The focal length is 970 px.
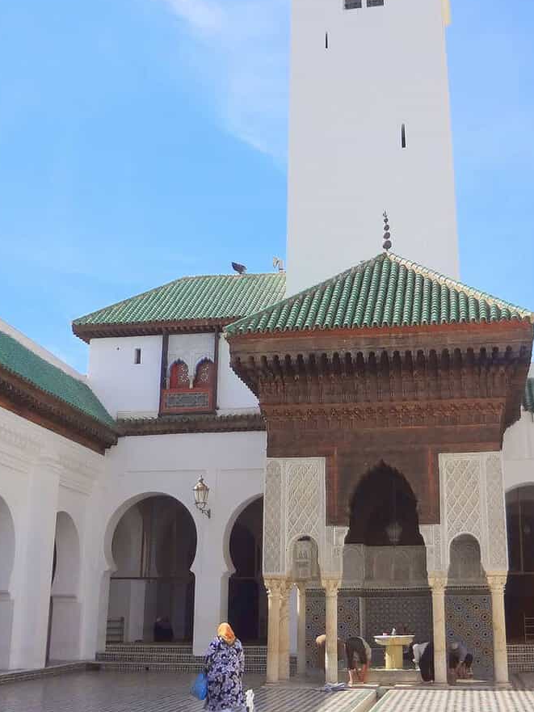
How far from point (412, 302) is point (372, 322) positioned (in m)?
0.70

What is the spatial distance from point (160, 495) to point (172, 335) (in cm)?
257

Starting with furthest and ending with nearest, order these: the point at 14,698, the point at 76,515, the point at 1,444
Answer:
the point at 76,515 > the point at 1,444 > the point at 14,698

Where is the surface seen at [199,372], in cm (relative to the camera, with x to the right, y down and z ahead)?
(-101, 25, 1502)

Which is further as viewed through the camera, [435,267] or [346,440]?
[435,267]

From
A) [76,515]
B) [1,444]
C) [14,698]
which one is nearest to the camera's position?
[14,698]

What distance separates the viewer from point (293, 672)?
460 inches

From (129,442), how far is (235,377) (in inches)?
71.9

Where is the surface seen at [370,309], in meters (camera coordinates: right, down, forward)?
(1.14, -0.52, 10.62)

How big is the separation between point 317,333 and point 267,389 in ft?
3.13

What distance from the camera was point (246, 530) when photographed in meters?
16.6

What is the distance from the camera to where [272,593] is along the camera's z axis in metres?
10.5

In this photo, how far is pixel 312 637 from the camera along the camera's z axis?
11.6 m

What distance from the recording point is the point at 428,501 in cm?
1020

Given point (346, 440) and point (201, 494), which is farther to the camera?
point (201, 494)

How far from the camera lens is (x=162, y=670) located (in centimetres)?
1326

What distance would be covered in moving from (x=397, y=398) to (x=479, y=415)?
0.90 meters

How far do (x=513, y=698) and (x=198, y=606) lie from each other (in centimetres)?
572

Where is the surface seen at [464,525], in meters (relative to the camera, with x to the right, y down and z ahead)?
(2.05, 1.76, 10.03)

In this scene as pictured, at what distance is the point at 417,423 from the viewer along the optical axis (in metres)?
10.4

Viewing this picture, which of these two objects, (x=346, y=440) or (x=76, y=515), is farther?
(x=76, y=515)

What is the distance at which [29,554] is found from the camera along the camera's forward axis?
1223cm

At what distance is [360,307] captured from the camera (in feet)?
35.1
